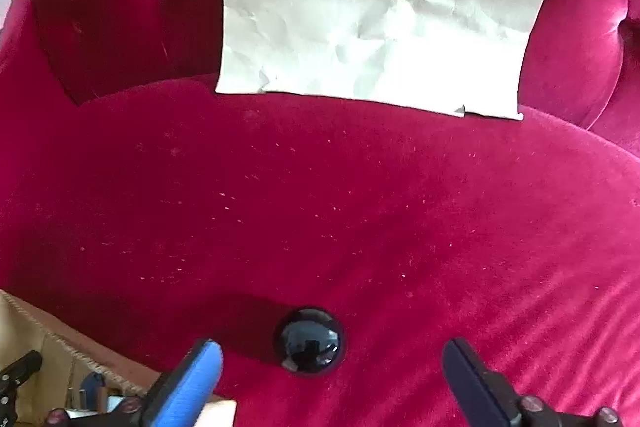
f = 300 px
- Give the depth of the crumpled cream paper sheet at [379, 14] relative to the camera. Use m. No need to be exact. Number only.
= 0.21
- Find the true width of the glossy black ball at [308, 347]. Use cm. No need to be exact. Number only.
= 3
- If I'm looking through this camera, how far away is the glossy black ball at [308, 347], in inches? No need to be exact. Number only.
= 5
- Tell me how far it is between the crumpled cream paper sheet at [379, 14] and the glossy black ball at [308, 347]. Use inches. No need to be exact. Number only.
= 11
